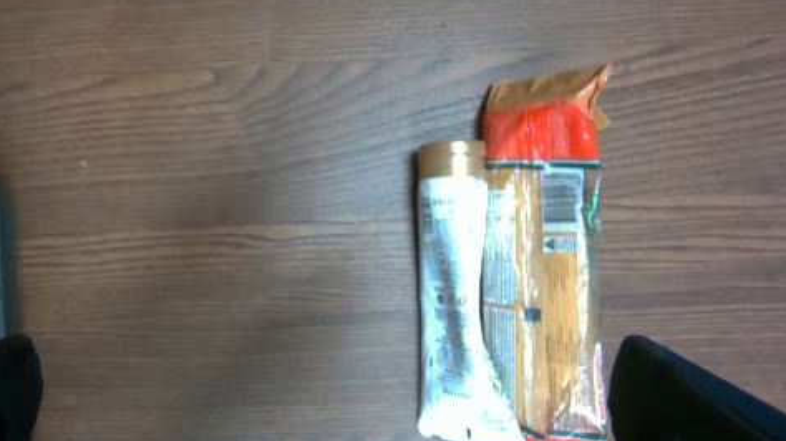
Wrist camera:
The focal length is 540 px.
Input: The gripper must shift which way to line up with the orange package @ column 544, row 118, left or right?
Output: Right
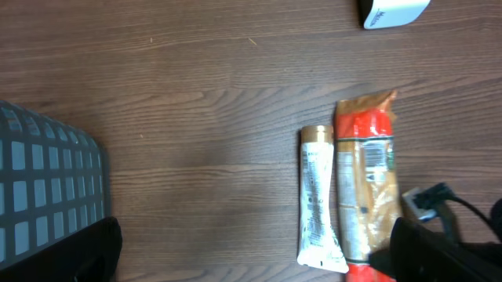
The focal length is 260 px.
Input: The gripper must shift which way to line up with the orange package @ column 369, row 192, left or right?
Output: Right
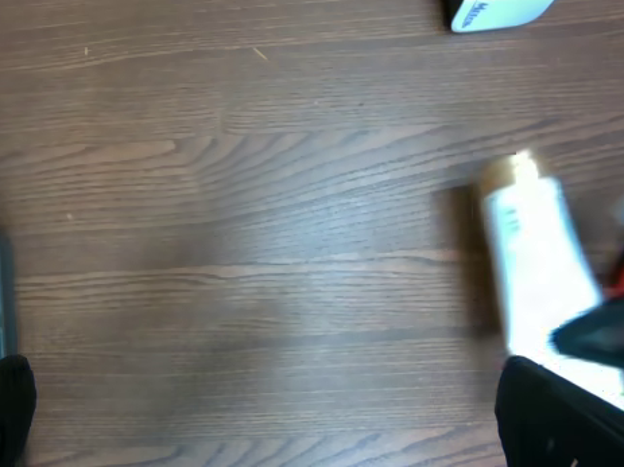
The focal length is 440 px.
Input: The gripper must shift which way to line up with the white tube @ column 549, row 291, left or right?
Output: Right
